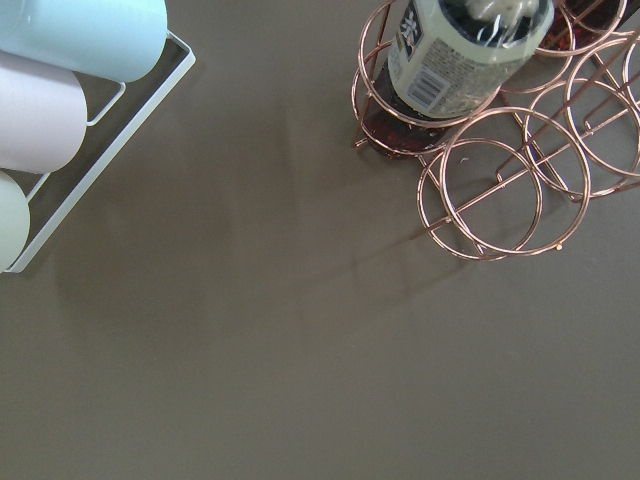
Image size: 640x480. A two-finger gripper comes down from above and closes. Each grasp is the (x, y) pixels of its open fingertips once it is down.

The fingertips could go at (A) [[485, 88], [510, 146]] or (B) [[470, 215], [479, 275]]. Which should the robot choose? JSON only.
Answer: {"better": "A", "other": "slips"}

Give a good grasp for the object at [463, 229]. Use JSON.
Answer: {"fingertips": [[484, 100], [504, 130]]}

